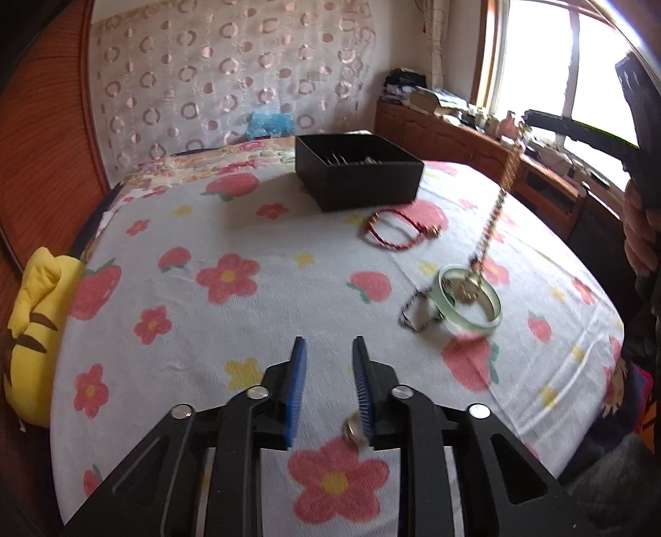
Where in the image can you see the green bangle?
[471,300]

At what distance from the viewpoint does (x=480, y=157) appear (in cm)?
118.8

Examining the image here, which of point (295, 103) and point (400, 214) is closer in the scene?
point (400, 214)

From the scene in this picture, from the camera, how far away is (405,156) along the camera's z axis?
0.293m

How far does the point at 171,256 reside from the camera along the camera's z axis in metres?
0.212

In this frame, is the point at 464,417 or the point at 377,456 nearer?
the point at 464,417

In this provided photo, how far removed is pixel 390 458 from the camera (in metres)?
0.114

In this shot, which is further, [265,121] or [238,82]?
[265,121]

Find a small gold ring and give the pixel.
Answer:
(354, 430)

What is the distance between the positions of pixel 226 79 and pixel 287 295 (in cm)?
206.3

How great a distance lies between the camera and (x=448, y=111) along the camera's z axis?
1.376m

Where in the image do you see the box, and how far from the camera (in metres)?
(360, 174), 0.248 metres

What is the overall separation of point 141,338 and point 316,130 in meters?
2.207

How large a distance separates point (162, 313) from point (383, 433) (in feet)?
0.597

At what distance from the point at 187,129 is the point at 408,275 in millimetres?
2112

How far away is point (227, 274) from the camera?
20.1cm

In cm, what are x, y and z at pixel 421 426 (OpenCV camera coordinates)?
(2.5, 4.0, 5.8)

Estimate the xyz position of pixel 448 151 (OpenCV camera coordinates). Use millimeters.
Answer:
(791, -861, 1407)

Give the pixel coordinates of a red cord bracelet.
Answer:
(399, 231)

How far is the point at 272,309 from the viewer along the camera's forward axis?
0.181 m

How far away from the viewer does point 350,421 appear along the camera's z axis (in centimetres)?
13.0

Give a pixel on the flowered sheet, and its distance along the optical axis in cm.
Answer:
(248, 223), 25.2 cm
